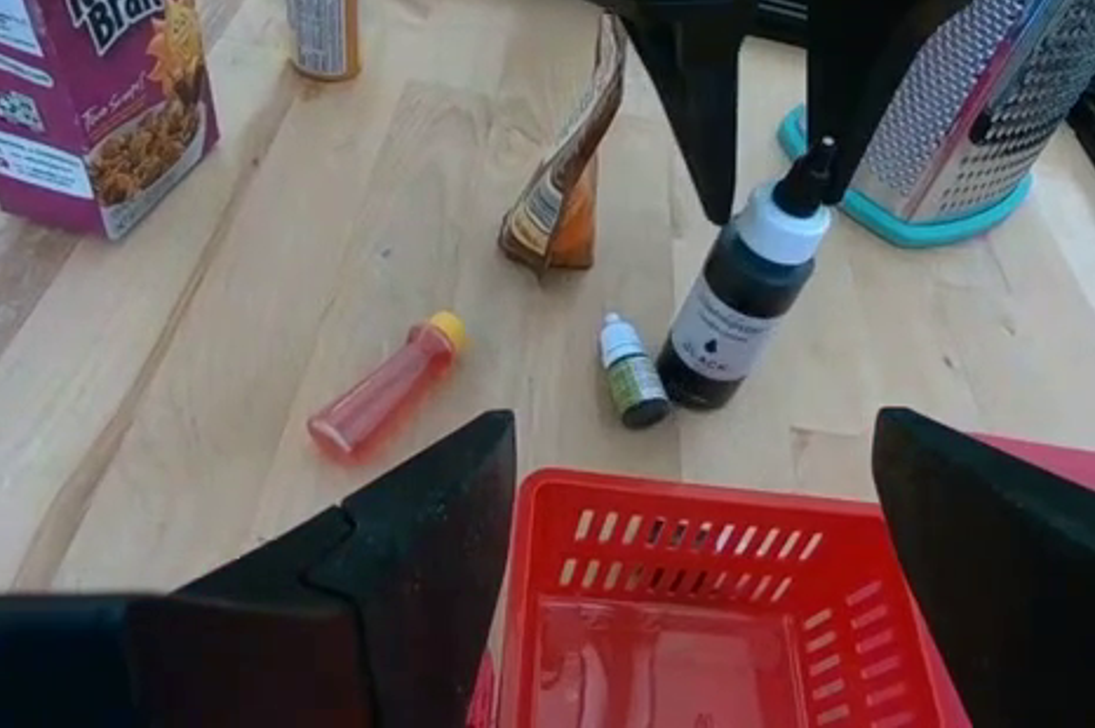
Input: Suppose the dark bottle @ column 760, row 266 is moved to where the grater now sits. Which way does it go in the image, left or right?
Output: right
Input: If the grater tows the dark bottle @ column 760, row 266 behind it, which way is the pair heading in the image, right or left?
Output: right
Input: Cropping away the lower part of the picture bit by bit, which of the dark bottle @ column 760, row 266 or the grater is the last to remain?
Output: the grater
